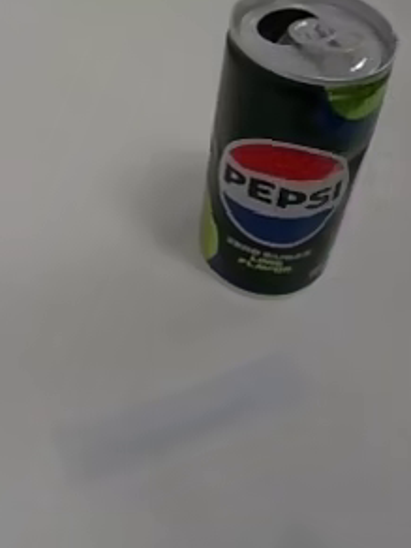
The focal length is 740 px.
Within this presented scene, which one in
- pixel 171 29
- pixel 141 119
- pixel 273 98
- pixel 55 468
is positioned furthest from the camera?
pixel 171 29

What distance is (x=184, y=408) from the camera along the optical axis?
25.1cm

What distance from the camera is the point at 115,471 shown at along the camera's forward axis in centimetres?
23.7

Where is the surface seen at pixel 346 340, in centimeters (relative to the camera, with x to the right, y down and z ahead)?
(5.1, 2.4, 27.3)

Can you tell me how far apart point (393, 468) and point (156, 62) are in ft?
0.73

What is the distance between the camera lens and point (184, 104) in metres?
0.35

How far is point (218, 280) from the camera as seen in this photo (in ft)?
0.93

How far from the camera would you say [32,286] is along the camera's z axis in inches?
10.81

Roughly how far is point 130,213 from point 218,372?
78 millimetres

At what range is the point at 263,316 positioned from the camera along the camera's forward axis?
27.7 cm

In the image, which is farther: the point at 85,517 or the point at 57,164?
the point at 57,164

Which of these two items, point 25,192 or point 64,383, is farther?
point 25,192

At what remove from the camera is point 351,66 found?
211 millimetres

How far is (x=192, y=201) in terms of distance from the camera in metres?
0.31

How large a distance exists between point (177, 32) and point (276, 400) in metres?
0.21

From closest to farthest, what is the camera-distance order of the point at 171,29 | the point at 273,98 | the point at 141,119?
the point at 273,98 < the point at 141,119 < the point at 171,29

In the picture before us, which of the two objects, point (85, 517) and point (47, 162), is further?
point (47, 162)

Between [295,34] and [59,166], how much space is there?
13.4 centimetres

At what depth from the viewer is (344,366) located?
26.6 centimetres

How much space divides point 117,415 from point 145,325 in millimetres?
35

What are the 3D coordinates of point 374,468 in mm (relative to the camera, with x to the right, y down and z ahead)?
(54, 61, 245)

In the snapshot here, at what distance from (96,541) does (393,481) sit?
92 millimetres

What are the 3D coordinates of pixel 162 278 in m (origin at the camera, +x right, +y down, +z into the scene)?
(-0.016, 0.001, 0.282)
